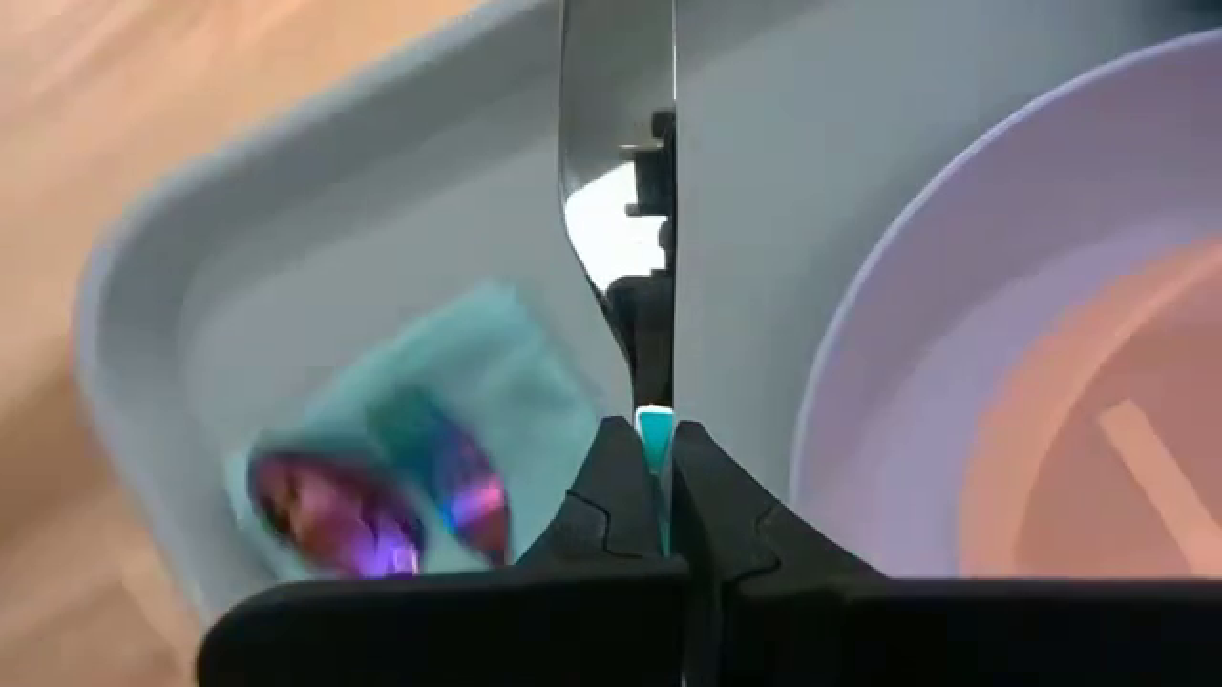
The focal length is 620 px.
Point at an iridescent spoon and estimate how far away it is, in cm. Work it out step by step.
Pixel: (337, 512)
Edges: (253, 493), (422, 539)
Span in the image = √((422 - 253)² + (539 - 493)²) = 175 px
Physical span ≈ 6.2 cm
Depth = focal length × physical span / span in the image = 620 × 6.2 / 175 = 22.0 cm
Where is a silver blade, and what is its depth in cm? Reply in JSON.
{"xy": [617, 31], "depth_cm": 10.6}
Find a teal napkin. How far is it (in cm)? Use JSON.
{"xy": [472, 355], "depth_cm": 20.7}
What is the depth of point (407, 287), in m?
0.21
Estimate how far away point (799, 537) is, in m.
0.07
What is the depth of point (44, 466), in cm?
23.1
